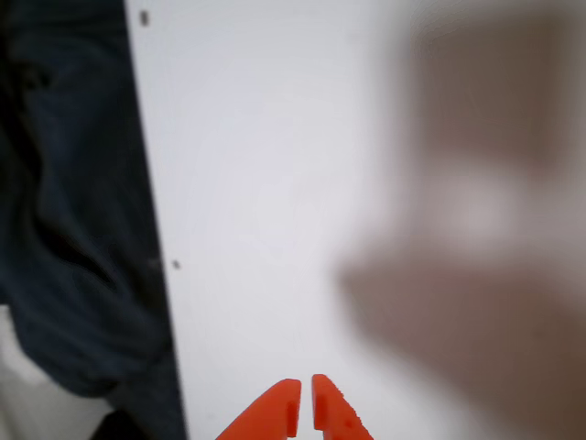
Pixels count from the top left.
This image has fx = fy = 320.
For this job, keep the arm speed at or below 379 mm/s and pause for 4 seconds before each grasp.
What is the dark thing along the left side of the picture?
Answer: It is a rumpled piece of dark blue fabric.
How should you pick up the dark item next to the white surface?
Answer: Pinch a loose fold between your fingers and lift it slowly so it doesn't snag.
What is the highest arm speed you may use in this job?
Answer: 379 mm/s
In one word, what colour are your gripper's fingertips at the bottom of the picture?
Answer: Orange
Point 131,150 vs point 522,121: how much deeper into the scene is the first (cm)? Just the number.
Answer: 24.8
